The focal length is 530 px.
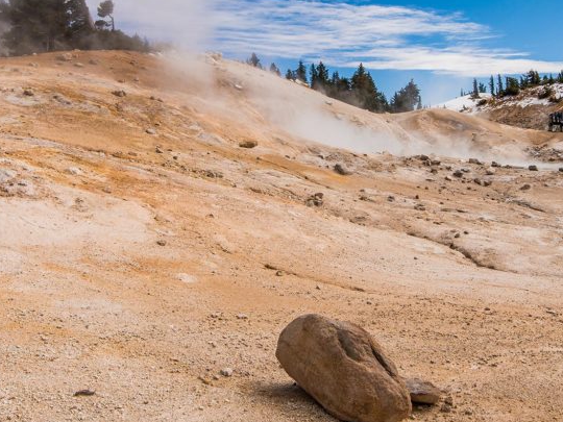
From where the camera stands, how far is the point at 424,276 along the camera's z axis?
12.3 meters

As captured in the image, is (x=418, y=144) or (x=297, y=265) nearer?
(x=297, y=265)

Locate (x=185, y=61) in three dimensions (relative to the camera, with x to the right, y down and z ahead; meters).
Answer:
(-6.36, -9.94, 34.90)

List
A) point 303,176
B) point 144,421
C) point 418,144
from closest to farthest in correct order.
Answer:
point 144,421 → point 303,176 → point 418,144

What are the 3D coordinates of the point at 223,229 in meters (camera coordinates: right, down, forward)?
(-1.43, 0.45, 13.45)

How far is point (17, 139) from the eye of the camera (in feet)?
54.7

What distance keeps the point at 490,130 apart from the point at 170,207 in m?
37.7

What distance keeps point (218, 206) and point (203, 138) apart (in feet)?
31.8

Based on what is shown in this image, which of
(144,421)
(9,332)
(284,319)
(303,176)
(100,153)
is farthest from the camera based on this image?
(303,176)

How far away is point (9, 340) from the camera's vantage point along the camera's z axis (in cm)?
721

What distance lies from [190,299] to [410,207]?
37.6 feet

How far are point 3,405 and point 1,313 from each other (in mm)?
2639

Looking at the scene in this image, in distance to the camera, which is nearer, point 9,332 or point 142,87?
point 9,332

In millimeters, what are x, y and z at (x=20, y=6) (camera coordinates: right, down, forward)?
(-20636, -16254, 41978)

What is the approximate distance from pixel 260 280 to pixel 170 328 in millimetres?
3056

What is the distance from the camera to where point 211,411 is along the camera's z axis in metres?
6.00

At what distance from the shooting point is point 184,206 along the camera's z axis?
14355mm

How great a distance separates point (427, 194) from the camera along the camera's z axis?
73.4 feet

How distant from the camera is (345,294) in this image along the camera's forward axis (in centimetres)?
1072

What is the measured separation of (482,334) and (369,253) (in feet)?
16.7

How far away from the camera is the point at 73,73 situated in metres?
27.0

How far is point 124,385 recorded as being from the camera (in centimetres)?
642

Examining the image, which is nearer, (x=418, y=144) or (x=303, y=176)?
(x=303, y=176)
